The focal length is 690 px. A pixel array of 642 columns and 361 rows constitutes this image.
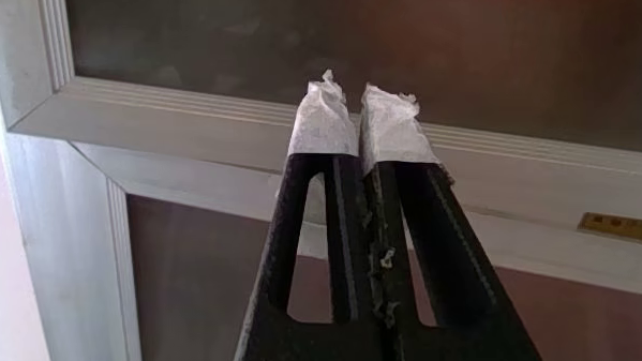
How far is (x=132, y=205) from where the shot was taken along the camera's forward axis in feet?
1.193

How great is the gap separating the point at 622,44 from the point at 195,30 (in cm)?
17.5

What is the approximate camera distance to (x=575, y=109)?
27.3cm

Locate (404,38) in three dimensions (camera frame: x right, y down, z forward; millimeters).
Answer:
(31, -55, 265)

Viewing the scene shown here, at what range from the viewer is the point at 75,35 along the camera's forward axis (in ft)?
1.022

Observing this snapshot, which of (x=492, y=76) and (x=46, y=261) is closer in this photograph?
(x=492, y=76)

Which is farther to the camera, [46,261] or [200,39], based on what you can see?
[46,261]

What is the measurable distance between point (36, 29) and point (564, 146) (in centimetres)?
23.3

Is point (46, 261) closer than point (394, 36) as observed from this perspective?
No

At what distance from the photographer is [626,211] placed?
0.287 m

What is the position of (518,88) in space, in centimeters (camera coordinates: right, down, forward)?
(7.6, -3.6, 27.1)

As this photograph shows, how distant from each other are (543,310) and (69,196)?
251 millimetres

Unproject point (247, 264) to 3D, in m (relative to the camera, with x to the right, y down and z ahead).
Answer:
(-0.042, 0.046, 0.383)

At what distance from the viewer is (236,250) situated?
14.81 inches

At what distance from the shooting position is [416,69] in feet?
0.895

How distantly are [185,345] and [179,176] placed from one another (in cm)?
15.1

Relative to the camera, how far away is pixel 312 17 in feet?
0.917

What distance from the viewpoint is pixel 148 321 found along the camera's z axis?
434 mm

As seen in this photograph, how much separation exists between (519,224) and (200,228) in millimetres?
164

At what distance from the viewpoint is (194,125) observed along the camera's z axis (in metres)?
0.322

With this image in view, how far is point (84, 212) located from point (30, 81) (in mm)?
85
